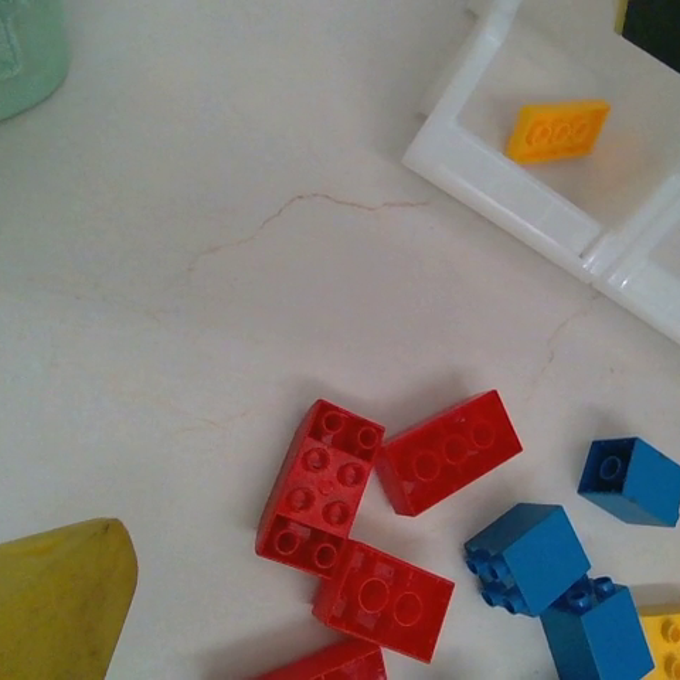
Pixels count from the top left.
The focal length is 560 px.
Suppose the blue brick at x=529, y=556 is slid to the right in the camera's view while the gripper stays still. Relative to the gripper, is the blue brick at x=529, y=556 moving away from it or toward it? away from it
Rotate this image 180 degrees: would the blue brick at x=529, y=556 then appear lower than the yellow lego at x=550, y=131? no
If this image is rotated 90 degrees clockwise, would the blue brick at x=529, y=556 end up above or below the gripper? below
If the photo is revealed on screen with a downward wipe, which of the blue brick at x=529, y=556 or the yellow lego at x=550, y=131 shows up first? the yellow lego
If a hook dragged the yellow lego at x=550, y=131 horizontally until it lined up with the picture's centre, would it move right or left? left
